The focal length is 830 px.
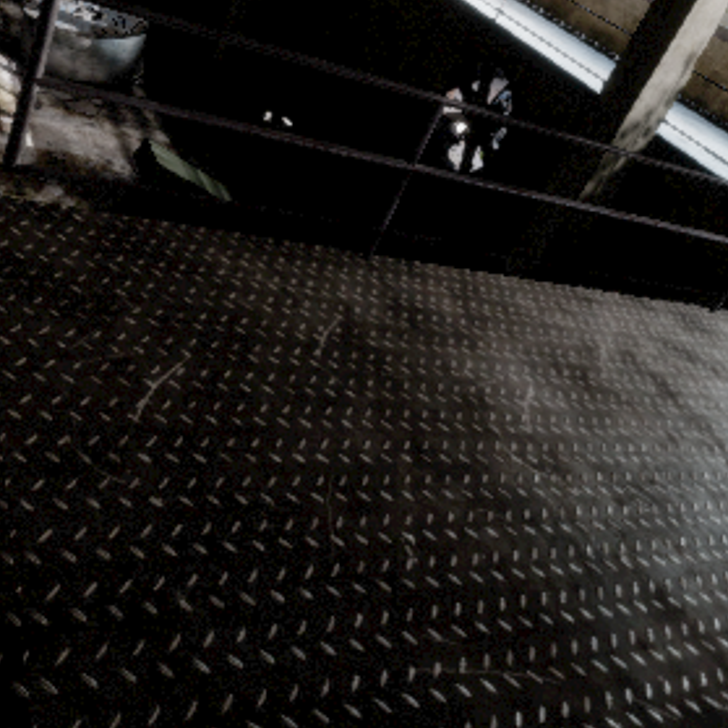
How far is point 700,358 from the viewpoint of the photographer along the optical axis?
372 centimetres

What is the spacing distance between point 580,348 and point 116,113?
11923 mm

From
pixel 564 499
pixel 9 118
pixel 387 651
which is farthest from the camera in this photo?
pixel 9 118

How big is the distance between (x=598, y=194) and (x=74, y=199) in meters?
6.58

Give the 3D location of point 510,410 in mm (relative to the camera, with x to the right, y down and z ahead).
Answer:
(455, 132, 2677)

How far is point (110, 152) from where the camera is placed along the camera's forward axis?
39.8 ft

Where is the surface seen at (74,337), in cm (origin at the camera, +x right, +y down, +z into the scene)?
(-72, -7, 206)

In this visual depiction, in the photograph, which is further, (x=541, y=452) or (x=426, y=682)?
(x=541, y=452)

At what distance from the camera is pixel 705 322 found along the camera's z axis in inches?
163

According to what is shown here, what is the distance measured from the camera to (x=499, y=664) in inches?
72.3

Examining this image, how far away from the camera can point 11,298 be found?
6.81ft

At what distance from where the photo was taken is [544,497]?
238 centimetres

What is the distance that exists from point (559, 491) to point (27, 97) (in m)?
1.85

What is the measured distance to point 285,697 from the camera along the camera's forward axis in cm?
156

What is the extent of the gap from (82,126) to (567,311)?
35.7ft

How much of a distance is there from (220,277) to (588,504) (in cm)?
127

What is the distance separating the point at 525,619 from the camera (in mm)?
1975

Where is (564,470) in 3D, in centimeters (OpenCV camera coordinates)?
(59, 30, 254)

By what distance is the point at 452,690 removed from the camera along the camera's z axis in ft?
5.68

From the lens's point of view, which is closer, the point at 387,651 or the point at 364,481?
the point at 387,651

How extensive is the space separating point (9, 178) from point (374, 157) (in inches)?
355

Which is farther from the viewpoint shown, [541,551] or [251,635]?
[541,551]

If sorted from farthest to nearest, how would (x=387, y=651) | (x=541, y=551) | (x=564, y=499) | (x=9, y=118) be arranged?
(x=9, y=118) > (x=564, y=499) > (x=541, y=551) > (x=387, y=651)
